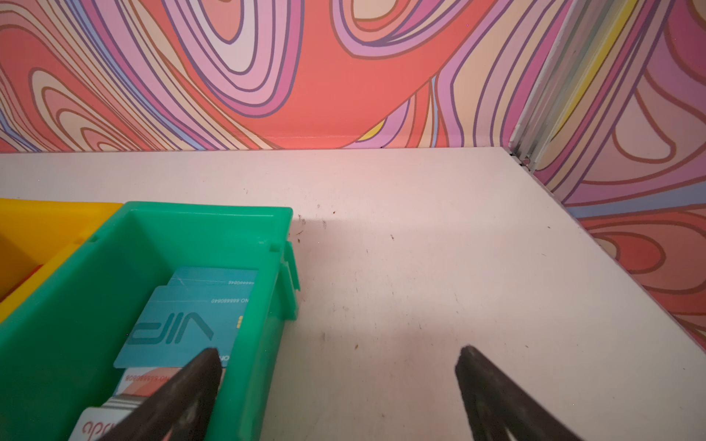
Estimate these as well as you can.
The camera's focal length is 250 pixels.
The scene depth at pixel (x=106, y=280) is 16 centimetres.
The scene depth at pixel (x=112, y=303) is 16 centimetres.
The scene depth at pixel (x=163, y=178) is 35 centimetres.
The scene depth at pixel (x=306, y=174) is 35 centimetres.
The scene depth at pixel (x=251, y=225) is 18 centimetres.
